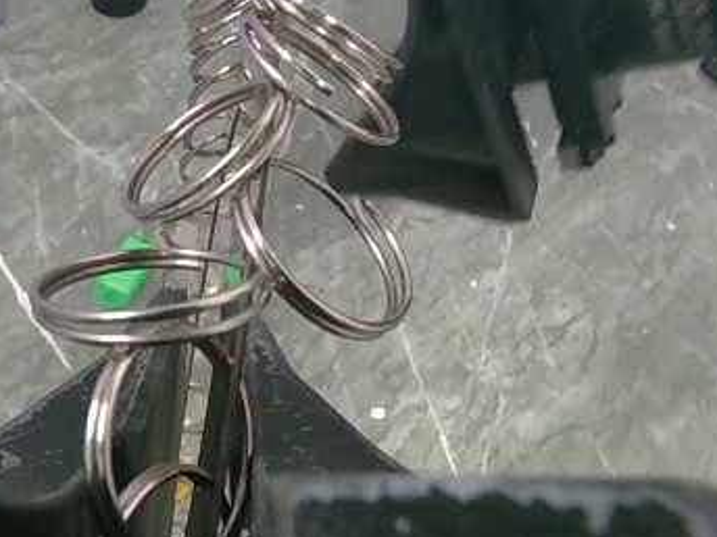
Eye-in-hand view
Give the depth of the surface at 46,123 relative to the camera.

19.1 in.

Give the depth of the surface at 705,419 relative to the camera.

17.9 in.

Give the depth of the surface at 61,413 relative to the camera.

3.5 in.

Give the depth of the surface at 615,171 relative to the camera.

21.0 in.

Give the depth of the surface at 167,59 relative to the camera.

20.8 in.

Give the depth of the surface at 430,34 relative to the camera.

9.3 in.

